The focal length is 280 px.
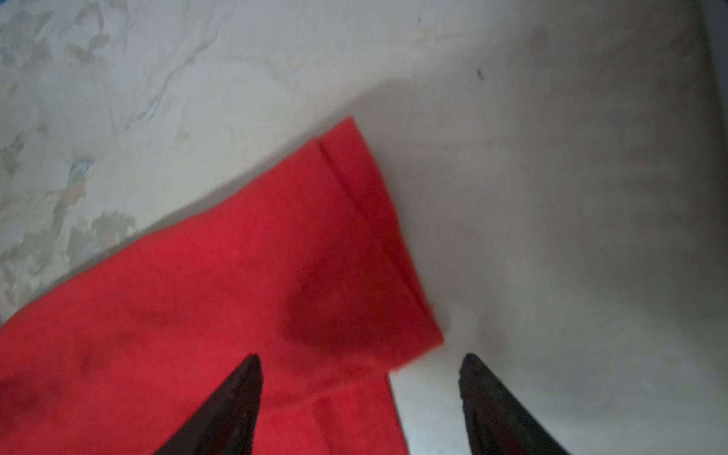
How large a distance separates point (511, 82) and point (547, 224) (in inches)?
2.13

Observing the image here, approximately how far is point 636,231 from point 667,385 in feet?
0.16

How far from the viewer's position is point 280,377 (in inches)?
4.74

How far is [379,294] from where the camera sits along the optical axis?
0.376 feet

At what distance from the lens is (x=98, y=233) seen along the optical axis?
16.7 cm

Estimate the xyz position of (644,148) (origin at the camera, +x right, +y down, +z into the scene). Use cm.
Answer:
(9.8, -2.6, 9.7)

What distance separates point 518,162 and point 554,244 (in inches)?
1.24

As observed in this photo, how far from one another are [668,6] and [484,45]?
0.06 metres

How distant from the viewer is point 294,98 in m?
0.14

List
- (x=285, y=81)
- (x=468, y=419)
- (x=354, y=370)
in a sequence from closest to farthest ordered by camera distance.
(x=468, y=419)
(x=354, y=370)
(x=285, y=81)

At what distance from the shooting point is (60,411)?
0.14 m

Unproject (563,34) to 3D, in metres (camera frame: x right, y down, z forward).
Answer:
(0.076, -0.069, 0.105)

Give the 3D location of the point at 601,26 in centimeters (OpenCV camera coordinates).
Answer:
(8.8, -7.0, 10.2)

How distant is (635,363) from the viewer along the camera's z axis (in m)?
0.10

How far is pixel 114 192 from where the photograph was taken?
16.5cm

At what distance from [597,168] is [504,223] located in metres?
0.04

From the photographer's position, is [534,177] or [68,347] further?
[68,347]

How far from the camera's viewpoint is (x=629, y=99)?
9.9 centimetres

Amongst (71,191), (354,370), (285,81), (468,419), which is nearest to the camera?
(468,419)

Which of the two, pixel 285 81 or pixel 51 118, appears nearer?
pixel 285 81

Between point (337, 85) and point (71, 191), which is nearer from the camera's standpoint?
point (337, 85)

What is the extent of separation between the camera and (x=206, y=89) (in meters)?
0.15

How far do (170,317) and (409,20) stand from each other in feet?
0.56
